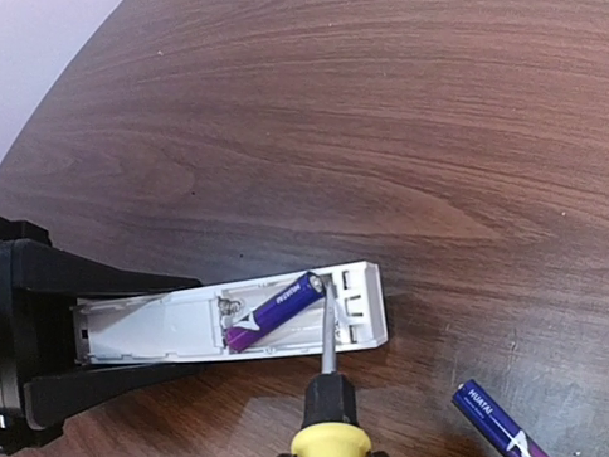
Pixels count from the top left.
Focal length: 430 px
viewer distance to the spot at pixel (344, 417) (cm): 9
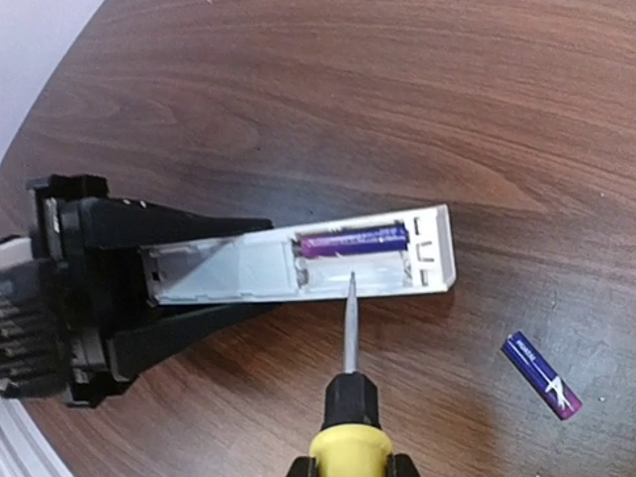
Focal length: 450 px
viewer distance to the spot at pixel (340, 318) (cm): 22
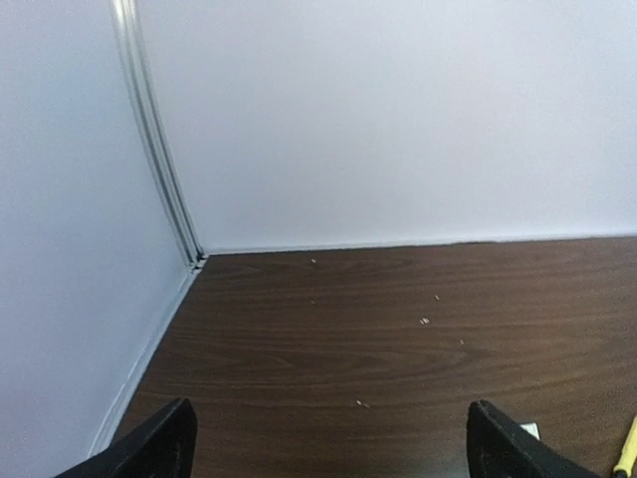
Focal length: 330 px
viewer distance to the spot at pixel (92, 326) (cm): 35
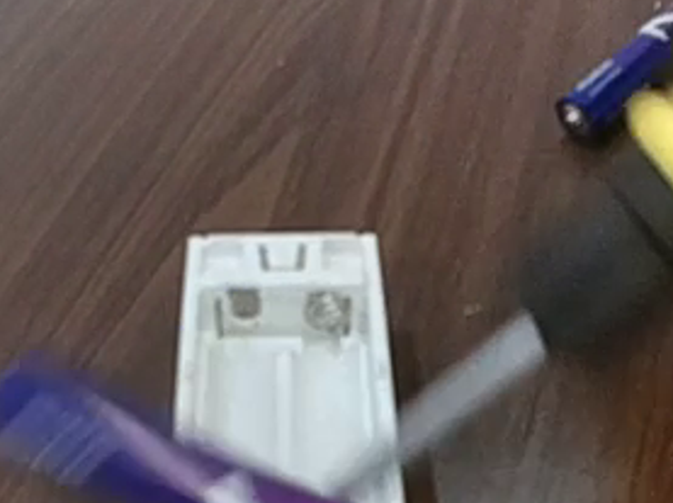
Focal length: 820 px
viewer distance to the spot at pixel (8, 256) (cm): 19
